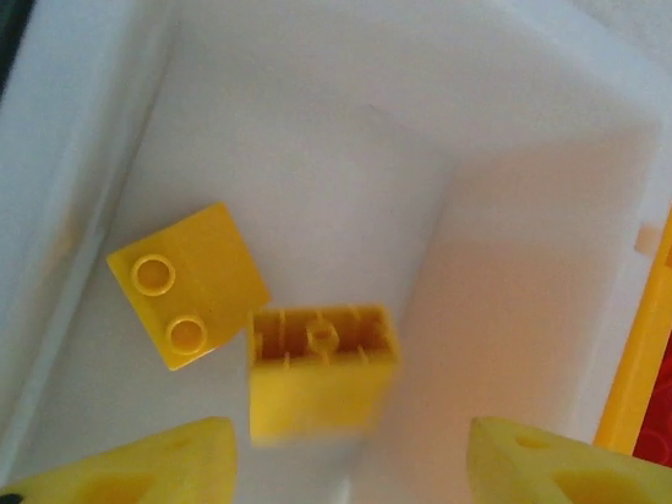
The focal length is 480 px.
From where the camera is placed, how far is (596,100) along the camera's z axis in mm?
101

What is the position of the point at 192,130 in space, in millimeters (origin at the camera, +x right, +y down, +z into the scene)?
(-41, -35, 139)

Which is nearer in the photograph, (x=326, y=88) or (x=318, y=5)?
(x=318, y=5)

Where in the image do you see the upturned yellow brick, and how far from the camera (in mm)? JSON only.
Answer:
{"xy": [322, 370], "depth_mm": 118}

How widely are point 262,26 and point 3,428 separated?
0.101 m

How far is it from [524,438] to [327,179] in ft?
0.329

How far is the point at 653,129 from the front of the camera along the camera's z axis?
102 mm

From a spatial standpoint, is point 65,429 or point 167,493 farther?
point 65,429

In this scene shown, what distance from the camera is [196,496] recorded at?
0.232 ft

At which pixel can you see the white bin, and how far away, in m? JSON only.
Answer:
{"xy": [539, 211], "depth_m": 0.126}

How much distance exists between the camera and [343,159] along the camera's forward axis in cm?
15.6

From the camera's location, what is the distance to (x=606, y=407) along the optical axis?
10.2cm

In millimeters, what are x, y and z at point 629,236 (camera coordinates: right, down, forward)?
(64, -3, 102)

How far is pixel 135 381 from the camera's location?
0.140 meters

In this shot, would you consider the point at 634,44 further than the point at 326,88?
Yes

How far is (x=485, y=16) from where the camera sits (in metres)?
0.088

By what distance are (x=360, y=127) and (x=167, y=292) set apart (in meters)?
0.079

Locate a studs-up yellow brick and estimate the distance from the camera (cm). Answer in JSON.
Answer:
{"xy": [187, 284], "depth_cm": 12.6}

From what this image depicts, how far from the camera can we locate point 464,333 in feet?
0.454

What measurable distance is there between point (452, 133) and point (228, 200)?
0.236ft
